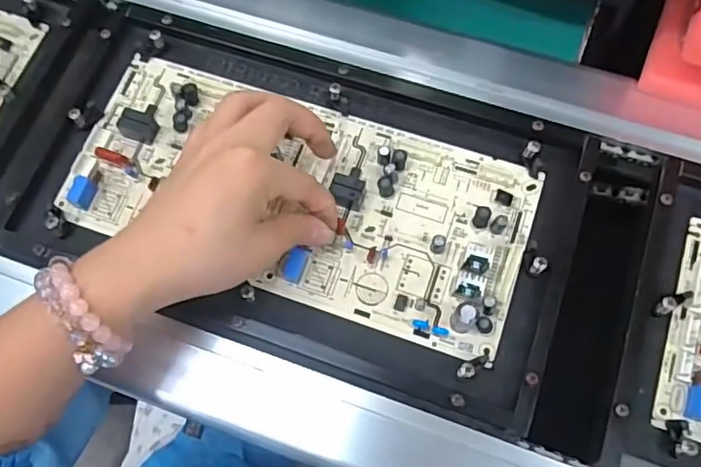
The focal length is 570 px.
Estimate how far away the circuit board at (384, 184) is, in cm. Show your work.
Endpoints: (91, 128), (517, 270)
True size ≈ 27.8 cm
Size in the image = √((517 − 91)² + (270 − 128)²) = 449 px
Depth = focal length × true size / size in the image = 570 × 27.8 / 449 = 35.3 cm
